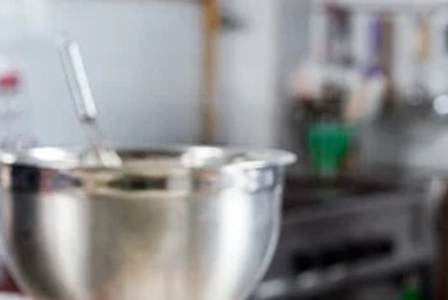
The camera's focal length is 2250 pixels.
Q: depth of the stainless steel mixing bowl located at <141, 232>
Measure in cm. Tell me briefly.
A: Roughly 181 cm.
